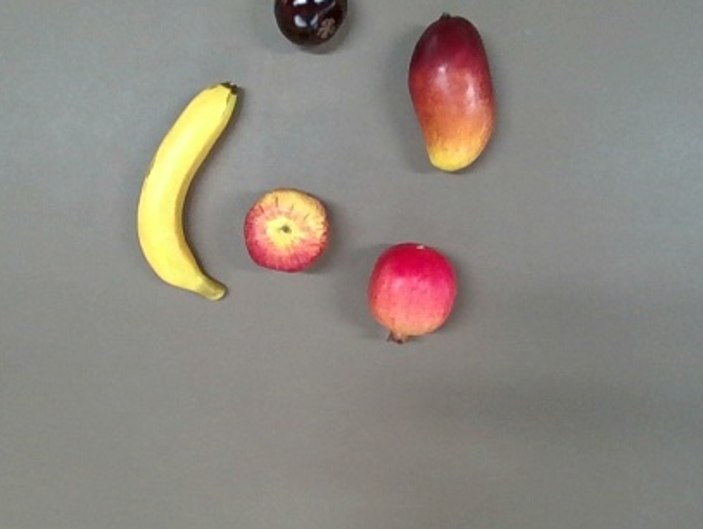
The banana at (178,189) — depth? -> I'd say 0.593m.
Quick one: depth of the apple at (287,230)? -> 0.561m.
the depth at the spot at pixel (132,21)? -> The spot at pixel (132,21) sits about 0.612m away.
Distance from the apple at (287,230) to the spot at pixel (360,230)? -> I get 0.087m.
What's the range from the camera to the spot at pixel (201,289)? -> Around 0.618m.
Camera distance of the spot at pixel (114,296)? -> Around 0.638m.
